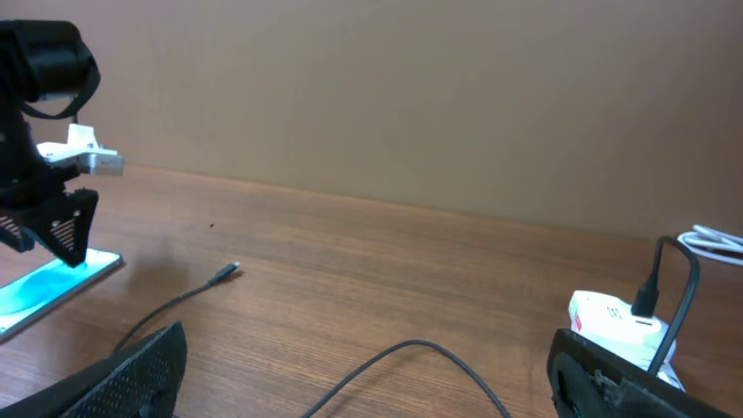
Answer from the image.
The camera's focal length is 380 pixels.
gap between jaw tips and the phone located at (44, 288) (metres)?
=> 0.447 metres away.
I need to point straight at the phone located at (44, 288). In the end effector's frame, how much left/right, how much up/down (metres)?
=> It's 0.337 metres to the left and 0.166 metres down in the gripper's frame.
